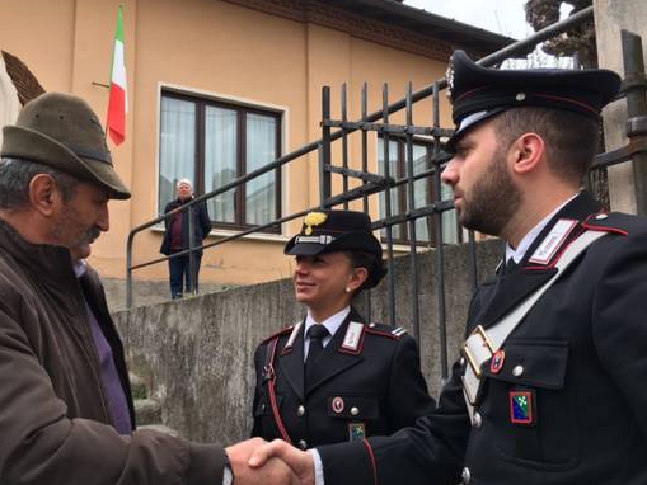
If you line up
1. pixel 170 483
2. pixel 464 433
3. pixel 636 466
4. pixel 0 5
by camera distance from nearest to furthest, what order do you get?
pixel 636 466 < pixel 170 483 < pixel 464 433 < pixel 0 5

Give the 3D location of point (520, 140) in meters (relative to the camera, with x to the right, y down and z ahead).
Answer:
(0.45, -0.24, 1.55)

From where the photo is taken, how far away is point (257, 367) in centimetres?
292

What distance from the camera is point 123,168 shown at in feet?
27.9

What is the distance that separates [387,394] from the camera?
2.48 m

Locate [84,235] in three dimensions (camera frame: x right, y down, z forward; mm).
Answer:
(-690, -20, 1906)

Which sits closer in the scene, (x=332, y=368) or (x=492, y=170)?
(x=492, y=170)

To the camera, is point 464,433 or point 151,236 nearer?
point 464,433

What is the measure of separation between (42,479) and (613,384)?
1.18 meters

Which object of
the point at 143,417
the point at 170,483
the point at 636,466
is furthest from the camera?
the point at 143,417

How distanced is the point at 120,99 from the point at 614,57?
6.68 meters

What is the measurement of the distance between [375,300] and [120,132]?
5.56 m

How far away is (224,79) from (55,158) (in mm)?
8056

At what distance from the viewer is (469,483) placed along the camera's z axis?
4.95 feet

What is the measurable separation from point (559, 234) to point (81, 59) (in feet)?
26.7

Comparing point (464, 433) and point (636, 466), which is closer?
point (636, 466)

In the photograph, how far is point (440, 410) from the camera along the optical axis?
6.33ft

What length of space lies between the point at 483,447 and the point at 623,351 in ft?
1.36

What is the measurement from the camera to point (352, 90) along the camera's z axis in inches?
414

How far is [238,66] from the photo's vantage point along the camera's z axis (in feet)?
31.6

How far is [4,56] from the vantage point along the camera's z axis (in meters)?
7.99

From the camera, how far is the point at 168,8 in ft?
30.0

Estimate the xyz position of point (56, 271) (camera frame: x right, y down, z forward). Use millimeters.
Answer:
(-732, 78, 1806)
